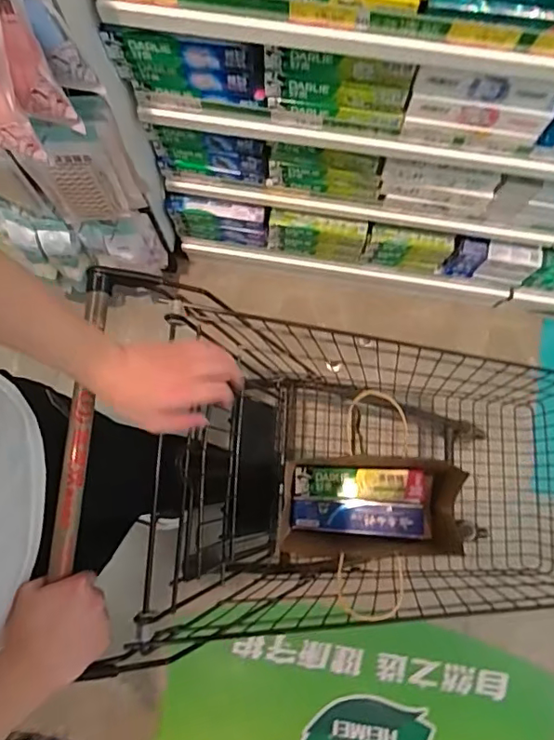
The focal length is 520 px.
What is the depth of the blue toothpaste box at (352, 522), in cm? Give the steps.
Edges: (291, 512), (428, 523)
Real span ≈ 24.3 cm
Span in pixels = √((428 − 291)² + (523 − 512)²) = 137 px
Depth = focal length × real span ÷ span in pixels = 520 × 24.3 ÷ 137 = 92.2 cm
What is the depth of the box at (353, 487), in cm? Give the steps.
Edges: (294, 480), (430, 486)
Real span ≈ 23.9 cm
Span in pixels = √((430 − 294)² + (486 − 480)²) = 136 px
Depth = focal length × real span ÷ span in pixels = 520 × 23.9 ÷ 136 = 91.4 cm
